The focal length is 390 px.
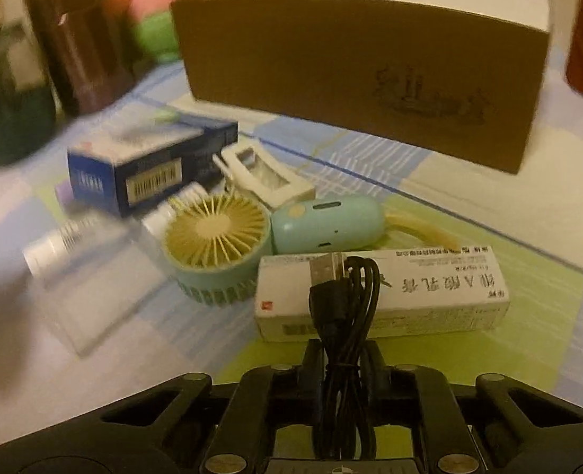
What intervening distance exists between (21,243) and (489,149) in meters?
0.390

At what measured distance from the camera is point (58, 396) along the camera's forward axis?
18.6 cm

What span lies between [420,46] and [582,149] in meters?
0.187

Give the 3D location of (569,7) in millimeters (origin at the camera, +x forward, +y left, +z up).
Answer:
(411, -400, 357)

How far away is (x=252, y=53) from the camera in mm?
328

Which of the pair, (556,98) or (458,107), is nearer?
(458,107)

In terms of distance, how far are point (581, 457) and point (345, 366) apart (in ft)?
0.274

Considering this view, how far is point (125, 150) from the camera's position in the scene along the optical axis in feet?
0.750

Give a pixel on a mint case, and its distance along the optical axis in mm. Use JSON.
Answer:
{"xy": [326, 225], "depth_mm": 219}

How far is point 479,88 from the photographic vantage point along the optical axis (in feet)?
0.784

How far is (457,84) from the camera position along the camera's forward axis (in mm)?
247

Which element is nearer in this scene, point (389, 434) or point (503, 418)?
point (503, 418)

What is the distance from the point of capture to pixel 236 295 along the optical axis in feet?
0.717

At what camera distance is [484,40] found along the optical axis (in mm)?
213

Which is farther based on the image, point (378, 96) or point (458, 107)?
point (378, 96)

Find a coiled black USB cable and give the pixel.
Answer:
(342, 307)

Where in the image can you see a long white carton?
[385,294]

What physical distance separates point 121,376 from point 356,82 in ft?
0.865

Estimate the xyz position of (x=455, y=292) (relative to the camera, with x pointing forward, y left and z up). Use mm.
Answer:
(177, -78, -27)

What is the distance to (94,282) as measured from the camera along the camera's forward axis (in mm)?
245
